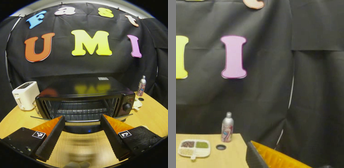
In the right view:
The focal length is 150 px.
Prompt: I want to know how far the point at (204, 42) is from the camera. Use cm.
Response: Its depth is about 79.6 centimeters.

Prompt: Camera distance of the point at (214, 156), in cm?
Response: I'd say 57.6 centimeters.

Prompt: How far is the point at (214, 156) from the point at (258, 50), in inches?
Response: approx 29.5 inches

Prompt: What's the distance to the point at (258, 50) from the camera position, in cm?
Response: Estimated at 93.0 centimeters.

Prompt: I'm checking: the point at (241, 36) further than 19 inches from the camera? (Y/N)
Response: Y.

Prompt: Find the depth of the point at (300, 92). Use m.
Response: The camera is 0.948 meters from the point at (300, 92).

